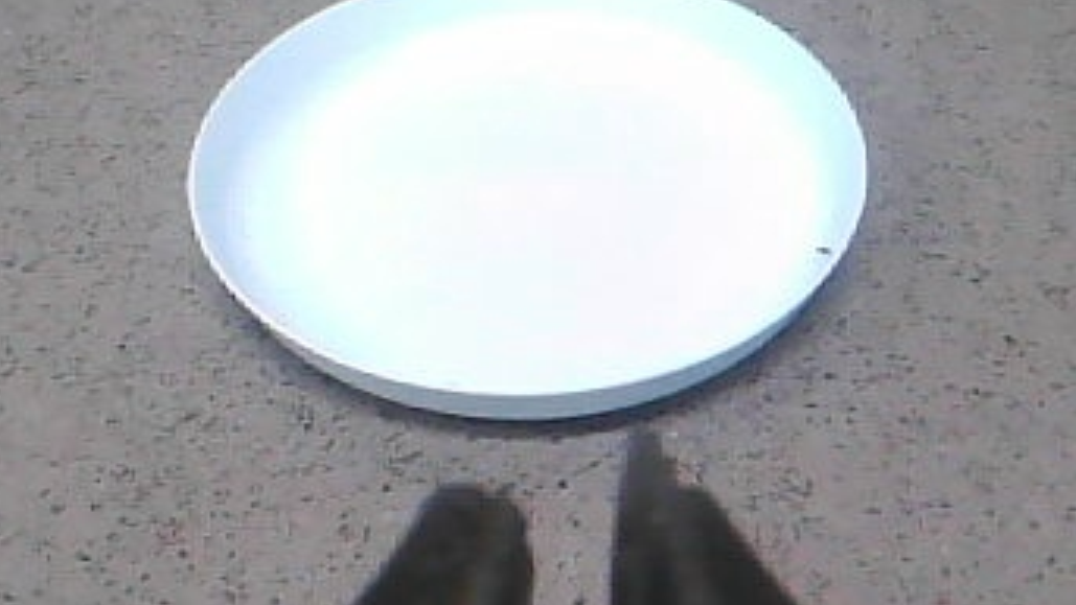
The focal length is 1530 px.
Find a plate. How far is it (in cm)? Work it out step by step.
Position in the image: (503, 192)
Endpoints: (189, 191), (864, 191)
Span in pixels = 864 - 189 = 675 px
Physical span: about 18.0 cm
Distance = focal length * physical span / span in pixels = 1530 * 18.0 / 675 = 40.8 cm
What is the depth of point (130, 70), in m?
0.485
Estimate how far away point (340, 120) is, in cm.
45.9
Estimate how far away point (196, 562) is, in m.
0.344
